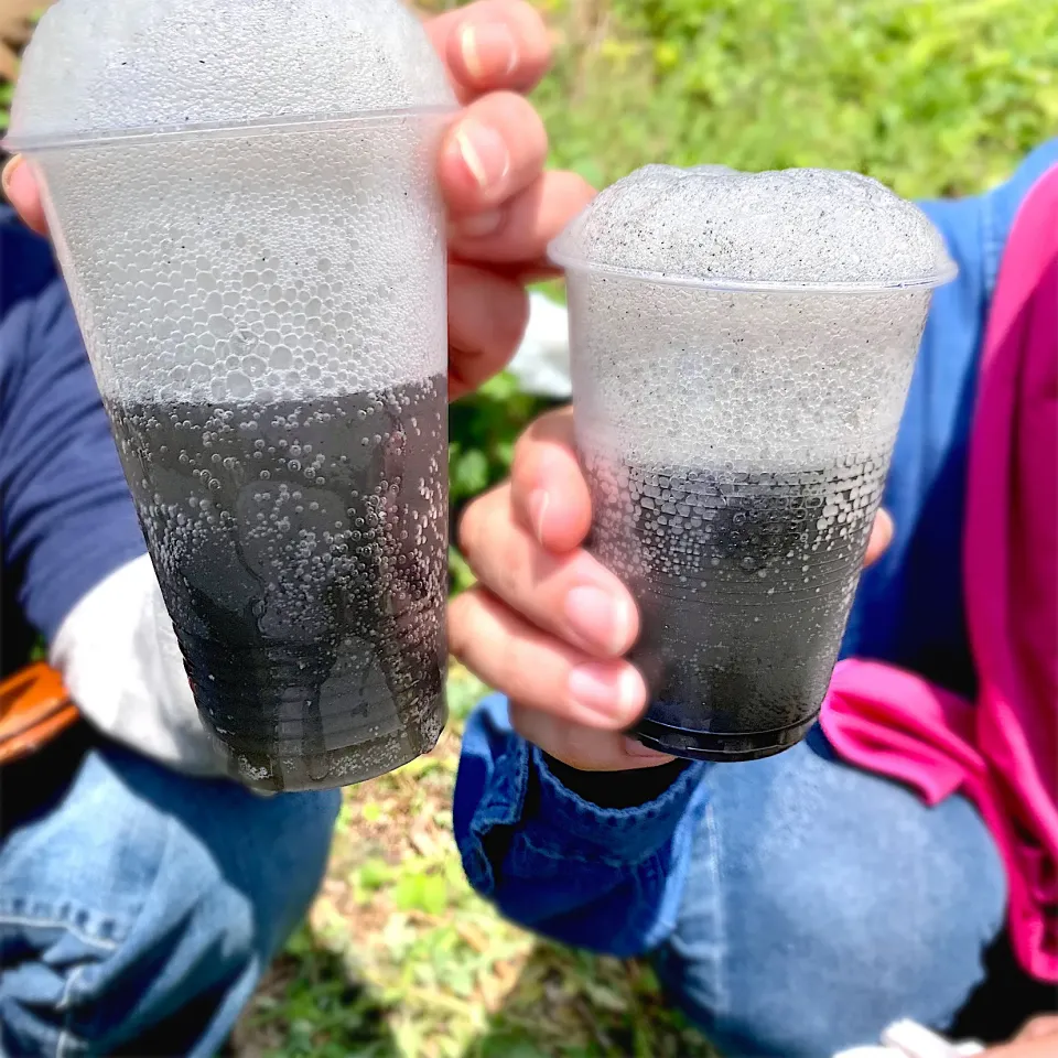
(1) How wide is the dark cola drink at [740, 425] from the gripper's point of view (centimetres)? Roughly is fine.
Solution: about 6 centimetres
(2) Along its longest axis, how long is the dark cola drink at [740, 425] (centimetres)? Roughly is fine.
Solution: about 11 centimetres
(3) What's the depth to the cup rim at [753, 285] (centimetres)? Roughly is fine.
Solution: about 26 centimetres
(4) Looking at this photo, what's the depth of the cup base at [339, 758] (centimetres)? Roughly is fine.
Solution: about 30 centimetres
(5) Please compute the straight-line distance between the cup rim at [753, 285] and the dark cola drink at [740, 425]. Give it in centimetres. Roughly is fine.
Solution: about 3 centimetres
